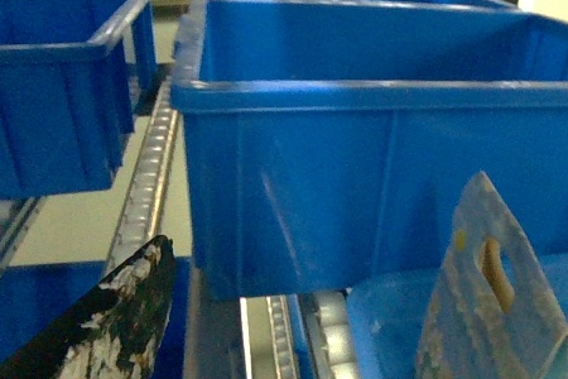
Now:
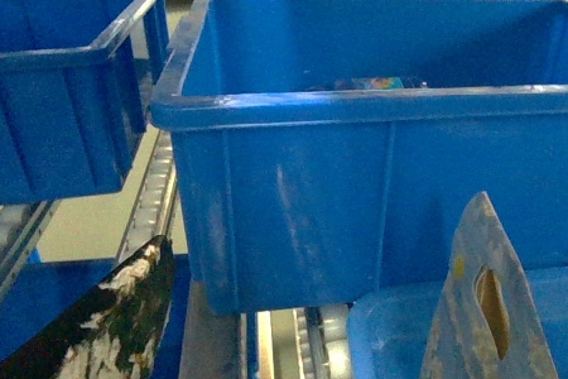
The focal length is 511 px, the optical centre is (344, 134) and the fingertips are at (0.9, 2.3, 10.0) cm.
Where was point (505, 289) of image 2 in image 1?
[507, 253]
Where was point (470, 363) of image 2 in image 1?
[472, 325]
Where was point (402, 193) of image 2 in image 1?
[400, 181]
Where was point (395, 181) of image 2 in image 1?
[395, 168]
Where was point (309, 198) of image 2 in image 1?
[314, 184]
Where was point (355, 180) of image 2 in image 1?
[357, 166]
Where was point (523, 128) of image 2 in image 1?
[511, 121]
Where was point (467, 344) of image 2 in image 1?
[469, 308]
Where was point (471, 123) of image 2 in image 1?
[465, 114]
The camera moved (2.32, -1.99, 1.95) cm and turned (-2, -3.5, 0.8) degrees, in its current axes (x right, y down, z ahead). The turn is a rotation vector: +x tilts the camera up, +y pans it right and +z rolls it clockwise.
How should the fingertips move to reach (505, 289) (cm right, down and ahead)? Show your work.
Match in image 1: (507, 253)
Lens distortion: small
Without the rotation = (507, 253) rotated by (2, 3.5, -0.8) degrees = (542, 234)
Disparity in y = 234 − 289 = -55 px
Pixels from centre = 234 − 134 = 100 px
Depth = (focal length × move down − pixels from centre × move ahead) / disparity = (511 × (-1.99) − 100 × 1.95) / (-55) = (-1016.89 − 195) / (-55) = -1211.89 / (-55) = 22.0 cm
Right of the camera = (x − centre x) × depth / focal length = (505 − 344) × 22.0 / 511 = 6.9 cm
Down from the camera = (y − centre y) × depth / focal length = (289 − 134) × 22.0 / 511 = 6.7 cm
From the fingertips = (right, down, depth) − fingertips = (6.9, 6.7, 22.0) − (0.9, 2.3, 10.0) = (6.0, 4.4, 12.0) cm
If I closed now, would that point be between the fingertips? no
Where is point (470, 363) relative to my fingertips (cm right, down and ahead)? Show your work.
Match in image 1: (472, 325)
Lens distortion: small
Without the rotation = (472, 325) rotated by (2, 3.5, -0.8) degrees = (506, 306)
Disparity in y = 306 − 363 = -57 px
Pixels from centre = 306 − 134 = 172 px
Depth = (focal length × move down − pixels from centre × move ahead) / disparity = (511 × (-1.99) − 172 × 1.95) / (-57) = (-1016.89 − 335.4) / (-57) = -1352.29 / (-57) = 23.7 cm
Right of the camera = (x − centre x) × depth / focal length = (470 − 344) × 23.7 / 511 = 5.8 cm
Down from the camera = (y − centre y) × depth / focal length = (363 − 134) × 23.7 / 511 = 10.6 cm
From the fingertips = (right, down, depth) − fingertips = (5.8, 10.6, 23.7) − (0.9, 2.3, 10.0) = (4.9, 8.3, 13.7) cm
If I closed now, would that point be between the fingertips? no
